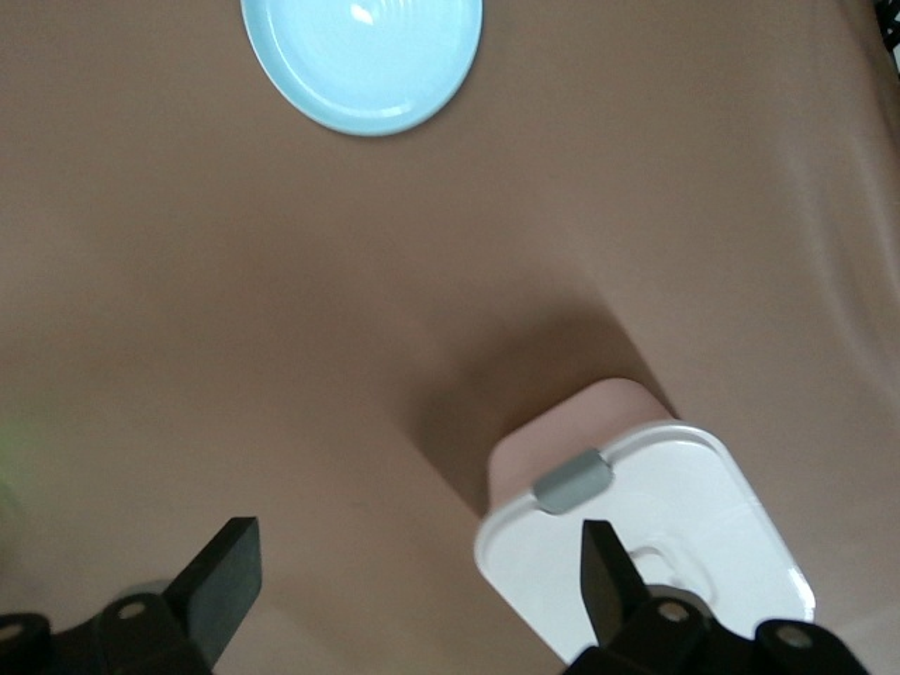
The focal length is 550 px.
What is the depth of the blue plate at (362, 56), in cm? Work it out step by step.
True size ≈ 16.7 cm
Opposite edges: (263, 68), (470, 68)
Size in the image = 470 - 263 = 207 px
Depth = focal length · true size / size in the image = 550 · 16.7 / 207 = 44.4 cm
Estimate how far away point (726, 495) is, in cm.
46.3
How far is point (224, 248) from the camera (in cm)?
51.0
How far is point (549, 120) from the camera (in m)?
0.476
